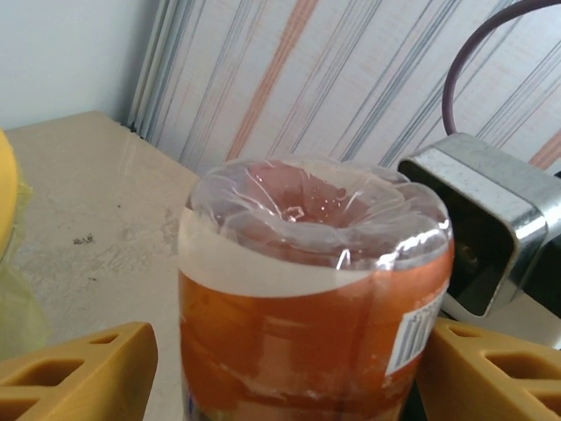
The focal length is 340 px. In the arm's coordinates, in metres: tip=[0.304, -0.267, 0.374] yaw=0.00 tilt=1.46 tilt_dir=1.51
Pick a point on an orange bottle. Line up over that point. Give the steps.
Orange bottle: at (307, 263)
Spot straight below the gripper: below the image
Gap right in the image ≈ -0.013 m
Gap up in the image ≈ -0.017 m (measured in the arm's xy plane; from this camera angle, the point appears above the landing spot)
Image right, in the arm's axes = (cos(yaw), sin(yaw)) = (cos(0.00), sin(0.00)) = (1.000, 0.000)
Image up, in the arm's axes = (-sin(yaw), cos(yaw)) = (0.000, 1.000)
Move = gap right × image right + gap up × image up = -0.013 × (1.000, 0.000) + (-0.017) × (0.000, 1.000) = (-0.013, -0.017) m
Goal = tip + move = (0.304, -0.267) + (-0.013, -0.017) = (0.291, -0.284) m
Length of the move = √((-0.013)² + (-0.017)²) = 0.021 m
Lined up before moving (within 0.02 m)? 0.021 ≥ 0.02, so no
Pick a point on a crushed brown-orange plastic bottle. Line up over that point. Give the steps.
Crushed brown-orange plastic bottle: at (315, 290)
Spot straight below the gripper: below the image
Gap right in the image ≈ -0.011 m
Gap up in the image ≈ -0.019 m (measured in the arm's xy plane; from this camera angle, the point appears above the landing spot)
Image right, in the arm's axes = (cos(yaw), sin(yaw)) = (cos(0.00), sin(0.00)) = (1.000, 0.000)
Image up, in the arm's axes = (-sin(yaw), cos(yaw)) = (0.000, 1.000)
Move = gap right × image right + gap up × image up = -0.011 × (1.000, 0.000) + (-0.019) × (0.000, 1.000) = (-0.011, -0.019) m
Goal = tip + move = (0.304, -0.267) + (-0.011, -0.019) = (0.293, -0.286) m
Length of the move = √((-0.011)² + (-0.019)²) = 0.022 m
Lined up before moving (within 0.02 m)? 0.022 ≥ 0.02, so no
